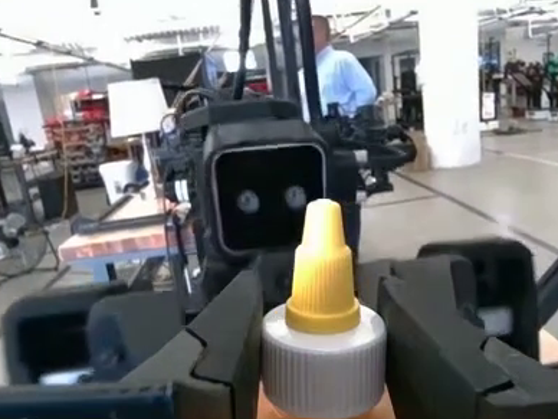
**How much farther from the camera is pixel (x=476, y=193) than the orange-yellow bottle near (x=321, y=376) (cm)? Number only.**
426

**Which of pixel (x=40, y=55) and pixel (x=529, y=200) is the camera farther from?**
pixel (x=40, y=55)

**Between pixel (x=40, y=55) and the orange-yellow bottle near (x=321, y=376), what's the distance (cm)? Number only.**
586

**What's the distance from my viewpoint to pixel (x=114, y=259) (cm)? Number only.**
140

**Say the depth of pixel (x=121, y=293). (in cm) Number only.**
16

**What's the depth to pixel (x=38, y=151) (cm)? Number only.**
506

